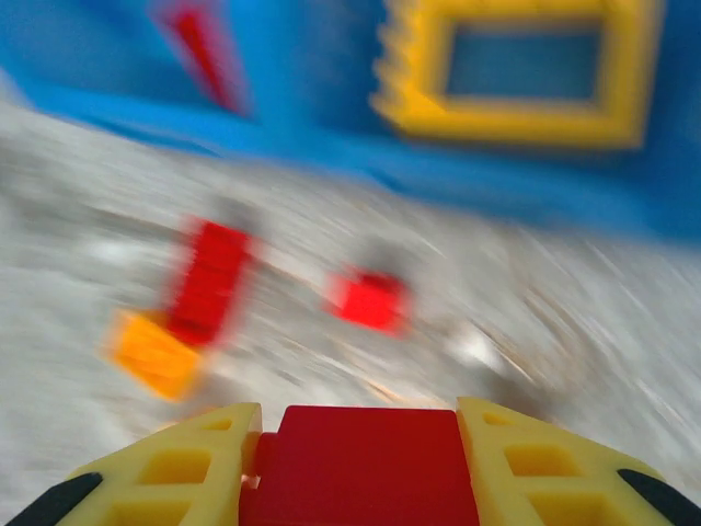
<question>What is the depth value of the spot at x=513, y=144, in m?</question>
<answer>0.187m</answer>
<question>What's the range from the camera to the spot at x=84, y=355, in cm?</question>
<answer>27.3cm</answer>
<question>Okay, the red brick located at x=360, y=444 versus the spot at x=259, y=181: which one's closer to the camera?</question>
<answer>the red brick located at x=360, y=444</answer>
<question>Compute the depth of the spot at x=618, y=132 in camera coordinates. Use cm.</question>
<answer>16.9cm</answer>
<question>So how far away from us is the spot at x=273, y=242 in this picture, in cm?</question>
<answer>24.1cm</answer>
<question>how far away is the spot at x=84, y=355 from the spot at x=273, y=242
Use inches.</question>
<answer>5.9in</answer>
